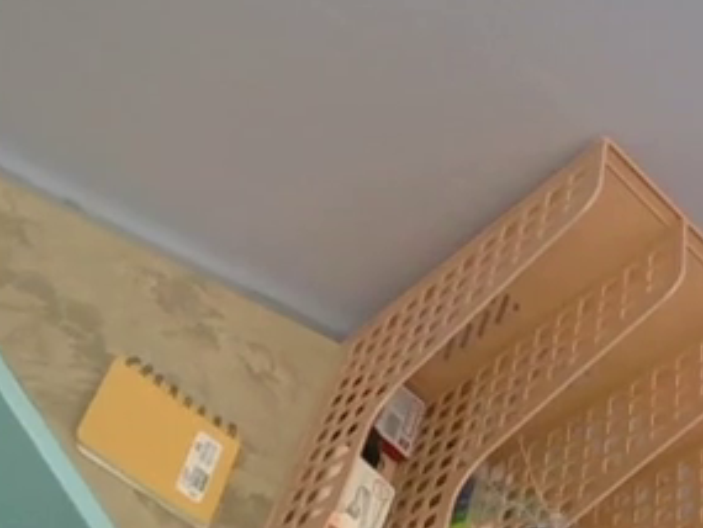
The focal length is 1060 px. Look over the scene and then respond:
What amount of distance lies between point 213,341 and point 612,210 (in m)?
0.296

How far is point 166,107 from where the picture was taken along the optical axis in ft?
2.347

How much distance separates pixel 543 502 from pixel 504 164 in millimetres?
261

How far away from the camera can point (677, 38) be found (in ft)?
2.288

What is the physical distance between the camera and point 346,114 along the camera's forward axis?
727 mm

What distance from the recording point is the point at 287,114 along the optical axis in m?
0.725

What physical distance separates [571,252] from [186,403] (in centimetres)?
29.3

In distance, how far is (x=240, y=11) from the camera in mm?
666

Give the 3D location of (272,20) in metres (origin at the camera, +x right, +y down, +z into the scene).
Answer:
(-0.051, -0.148, 0.673)

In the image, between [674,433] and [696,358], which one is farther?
[696,358]

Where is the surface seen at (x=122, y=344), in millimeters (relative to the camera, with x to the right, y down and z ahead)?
(-158, 55, 715)

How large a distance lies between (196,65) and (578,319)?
0.317 metres

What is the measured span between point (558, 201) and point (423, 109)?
4.28 inches

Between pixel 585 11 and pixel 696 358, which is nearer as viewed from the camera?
pixel 585 11

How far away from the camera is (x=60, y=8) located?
0.657 metres

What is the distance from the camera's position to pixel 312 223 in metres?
0.802

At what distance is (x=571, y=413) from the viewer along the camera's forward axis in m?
0.823

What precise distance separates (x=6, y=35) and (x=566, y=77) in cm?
35.9

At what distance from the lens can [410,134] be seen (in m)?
0.744

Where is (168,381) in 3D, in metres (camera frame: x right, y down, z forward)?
(-0.127, 0.082, 0.724)
